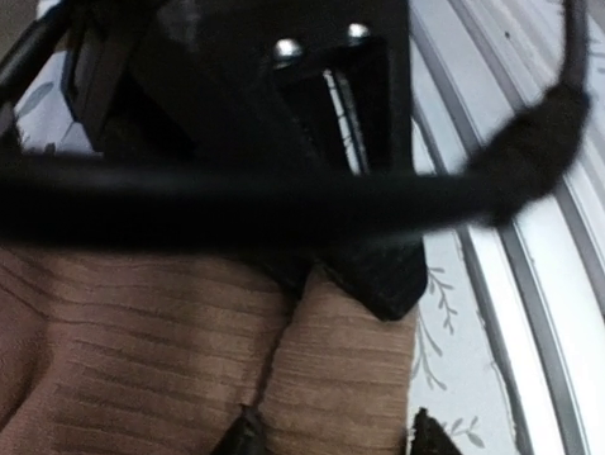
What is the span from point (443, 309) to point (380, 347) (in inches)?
1.49

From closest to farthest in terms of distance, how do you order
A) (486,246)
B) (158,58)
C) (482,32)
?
(158,58) → (486,246) → (482,32)

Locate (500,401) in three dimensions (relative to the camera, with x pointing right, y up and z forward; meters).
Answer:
(0.055, -0.049, 0.106)

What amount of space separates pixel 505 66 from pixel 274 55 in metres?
0.14

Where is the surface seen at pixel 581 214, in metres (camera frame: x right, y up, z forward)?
(0.099, 0.004, 0.131)

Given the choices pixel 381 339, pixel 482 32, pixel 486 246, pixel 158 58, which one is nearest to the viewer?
pixel 158 58

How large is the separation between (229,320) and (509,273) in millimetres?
85

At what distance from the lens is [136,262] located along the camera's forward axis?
0.11 metres

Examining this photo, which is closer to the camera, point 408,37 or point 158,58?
point 158,58

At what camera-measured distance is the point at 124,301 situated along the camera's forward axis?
108 mm

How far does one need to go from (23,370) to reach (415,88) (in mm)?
164

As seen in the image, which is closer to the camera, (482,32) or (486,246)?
(486,246)

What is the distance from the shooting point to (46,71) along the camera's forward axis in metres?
0.17

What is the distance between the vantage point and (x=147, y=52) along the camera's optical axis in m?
0.07

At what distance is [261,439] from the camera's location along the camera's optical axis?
8.3cm

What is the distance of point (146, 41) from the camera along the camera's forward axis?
6.5 centimetres

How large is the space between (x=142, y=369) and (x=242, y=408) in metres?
0.03

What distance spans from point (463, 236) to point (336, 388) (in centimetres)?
7.0

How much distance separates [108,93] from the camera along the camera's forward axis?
0.273ft

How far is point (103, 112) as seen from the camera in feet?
0.29

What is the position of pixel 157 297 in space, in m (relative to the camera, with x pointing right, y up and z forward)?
(-0.038, -0.018, 0.108)

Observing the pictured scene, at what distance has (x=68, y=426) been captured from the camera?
0.301 ft
